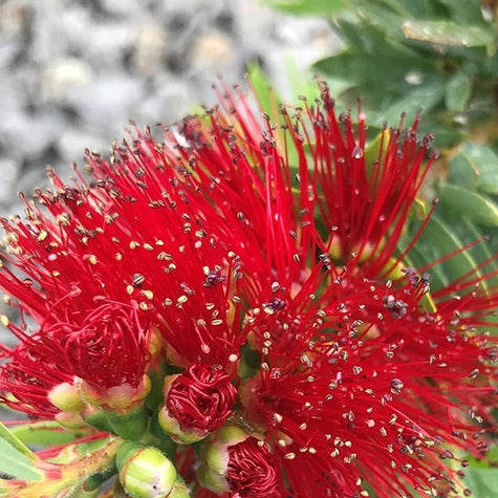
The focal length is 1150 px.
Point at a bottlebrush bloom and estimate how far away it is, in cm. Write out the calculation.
Pixel: (264, 327)
Endpoints: (25, 201), (486, 445)
Size in pixels = sqrt((486 - 25)^2 + (445 - 201)^2) = 522 px
True size ≈ 7.9 cm
Depth = focal length * true size / size in pixels = 1150 * 7.9 / 522 = 17.4 cm
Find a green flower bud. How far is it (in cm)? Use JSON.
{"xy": [219, 458], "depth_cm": 16.2}
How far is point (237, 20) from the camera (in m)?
0.43
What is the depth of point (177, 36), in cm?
42.6
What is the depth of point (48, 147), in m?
0.39
